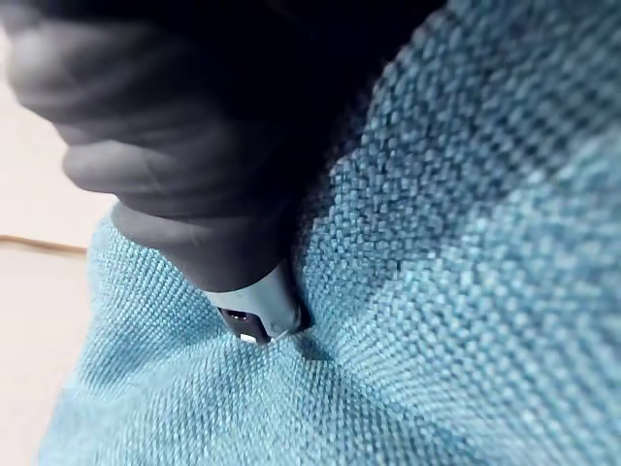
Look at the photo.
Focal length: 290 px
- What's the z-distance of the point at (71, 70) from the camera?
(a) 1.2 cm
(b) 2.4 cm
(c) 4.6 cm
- c
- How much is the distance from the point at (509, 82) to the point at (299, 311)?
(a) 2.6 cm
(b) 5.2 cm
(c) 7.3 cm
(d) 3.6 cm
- c
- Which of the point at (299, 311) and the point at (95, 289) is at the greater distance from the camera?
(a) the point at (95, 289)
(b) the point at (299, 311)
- a
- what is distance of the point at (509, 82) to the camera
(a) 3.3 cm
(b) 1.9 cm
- a
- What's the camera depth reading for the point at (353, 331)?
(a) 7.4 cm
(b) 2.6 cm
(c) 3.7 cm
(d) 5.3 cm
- a
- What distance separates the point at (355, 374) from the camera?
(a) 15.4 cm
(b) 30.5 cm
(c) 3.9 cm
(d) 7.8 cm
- d
